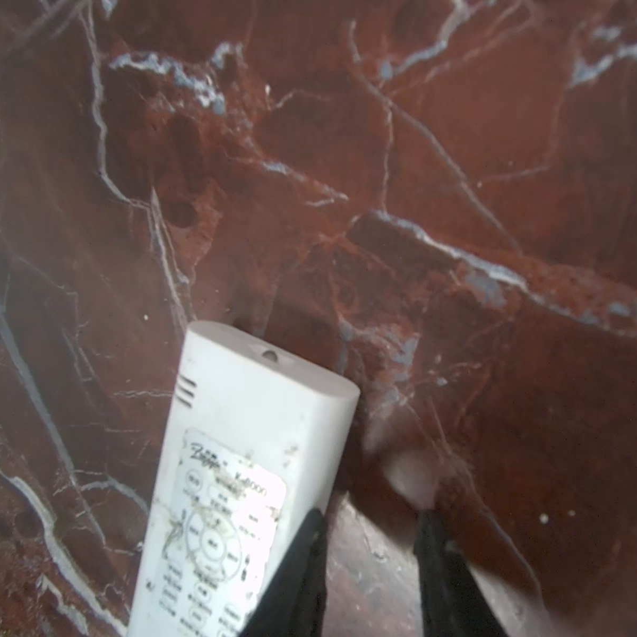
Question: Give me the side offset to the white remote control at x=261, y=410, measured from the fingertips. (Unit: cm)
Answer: 3 cm to the left

